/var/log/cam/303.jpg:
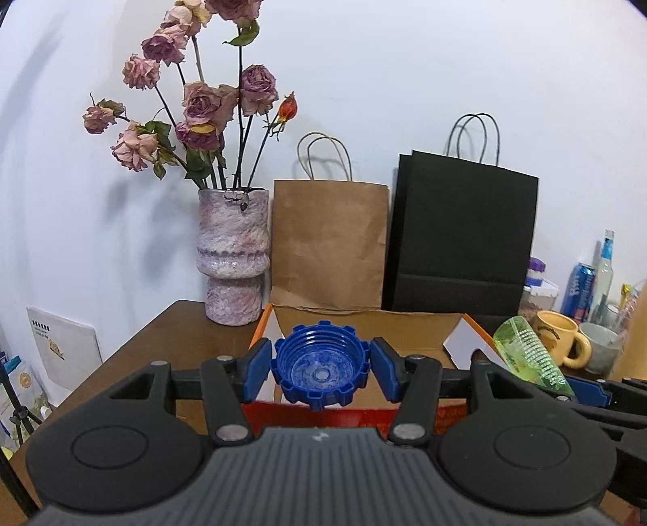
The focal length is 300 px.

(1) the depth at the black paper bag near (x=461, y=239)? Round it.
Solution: 18 inches
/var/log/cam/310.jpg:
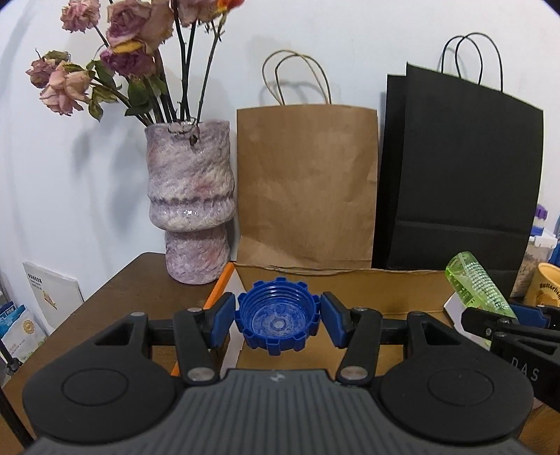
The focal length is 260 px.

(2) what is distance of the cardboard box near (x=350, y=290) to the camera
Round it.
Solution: 13 inches
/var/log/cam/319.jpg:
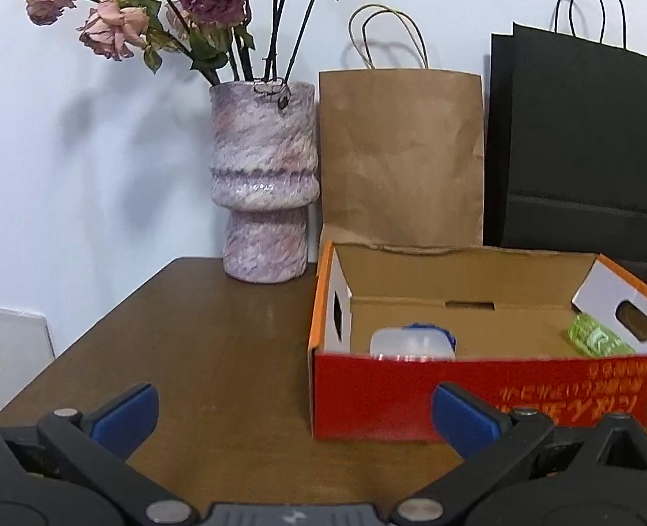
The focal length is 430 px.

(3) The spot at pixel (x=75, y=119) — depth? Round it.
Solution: 24 inches
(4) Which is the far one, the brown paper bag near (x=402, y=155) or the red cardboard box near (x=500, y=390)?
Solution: the brown paper bag
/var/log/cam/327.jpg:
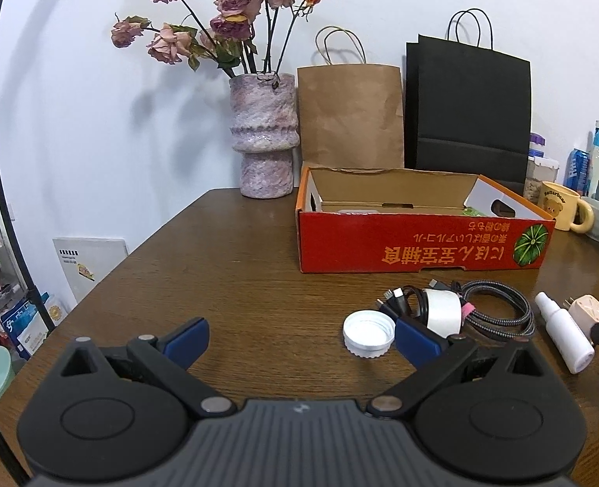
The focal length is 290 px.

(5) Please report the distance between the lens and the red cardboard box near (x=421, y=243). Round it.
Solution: 11 inches
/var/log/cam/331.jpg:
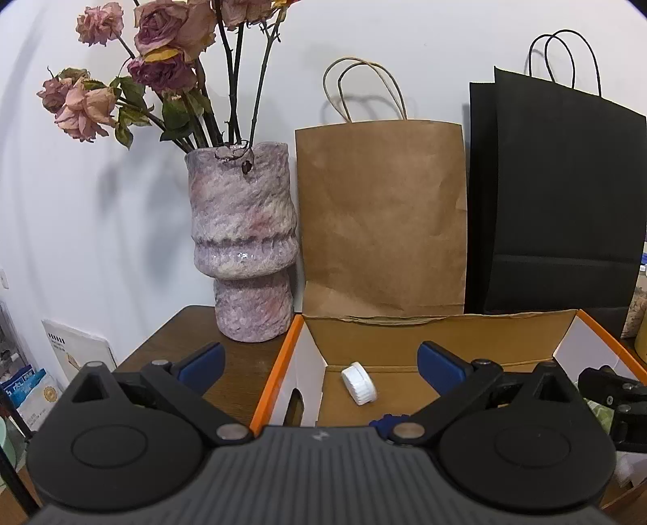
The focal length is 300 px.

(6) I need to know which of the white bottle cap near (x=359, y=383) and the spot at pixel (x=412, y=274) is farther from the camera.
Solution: the spot at pixel (x=412, y=274)
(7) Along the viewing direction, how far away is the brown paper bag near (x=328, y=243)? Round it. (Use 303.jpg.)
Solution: 21 inches
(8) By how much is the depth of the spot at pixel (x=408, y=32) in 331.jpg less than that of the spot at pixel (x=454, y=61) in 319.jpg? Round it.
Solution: 8 inches
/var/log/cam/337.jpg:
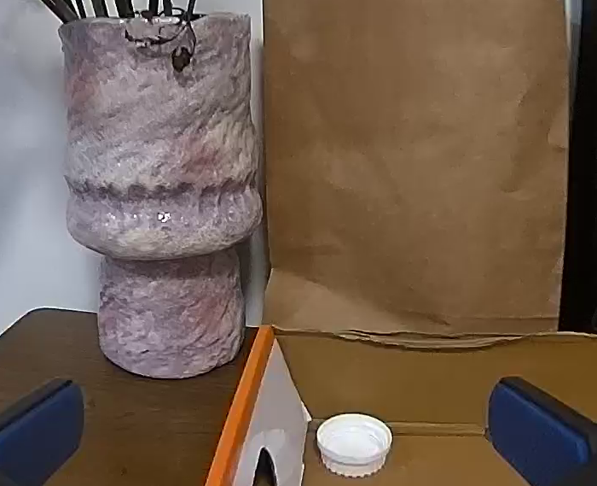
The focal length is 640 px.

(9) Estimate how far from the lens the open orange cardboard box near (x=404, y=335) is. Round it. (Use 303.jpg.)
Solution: 19 inches
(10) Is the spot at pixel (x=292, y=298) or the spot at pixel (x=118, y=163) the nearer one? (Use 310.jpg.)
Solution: the spot at pixel (x=292, y=298)
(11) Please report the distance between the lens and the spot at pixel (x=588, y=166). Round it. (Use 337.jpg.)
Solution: 15 inches
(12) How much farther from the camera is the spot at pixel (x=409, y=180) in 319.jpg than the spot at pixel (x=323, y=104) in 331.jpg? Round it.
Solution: 6 inches
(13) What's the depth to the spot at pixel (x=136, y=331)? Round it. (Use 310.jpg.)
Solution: 3 inches
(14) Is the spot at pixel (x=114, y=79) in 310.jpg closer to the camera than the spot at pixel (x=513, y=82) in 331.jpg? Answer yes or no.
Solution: no
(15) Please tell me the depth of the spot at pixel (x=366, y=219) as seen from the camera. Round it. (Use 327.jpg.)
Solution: 11 inches
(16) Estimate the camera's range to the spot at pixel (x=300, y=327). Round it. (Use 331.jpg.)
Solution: 11 inches
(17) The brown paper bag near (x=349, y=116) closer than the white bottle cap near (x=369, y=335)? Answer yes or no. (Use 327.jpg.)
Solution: no
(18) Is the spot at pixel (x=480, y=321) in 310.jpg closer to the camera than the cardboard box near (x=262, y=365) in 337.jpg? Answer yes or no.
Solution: yes
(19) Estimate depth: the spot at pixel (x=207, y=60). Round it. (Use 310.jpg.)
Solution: 14 inches
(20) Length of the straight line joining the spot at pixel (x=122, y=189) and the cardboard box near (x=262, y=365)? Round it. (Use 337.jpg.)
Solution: 5 inches
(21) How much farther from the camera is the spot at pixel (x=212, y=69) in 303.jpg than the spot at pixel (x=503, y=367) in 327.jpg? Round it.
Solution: 17 inches
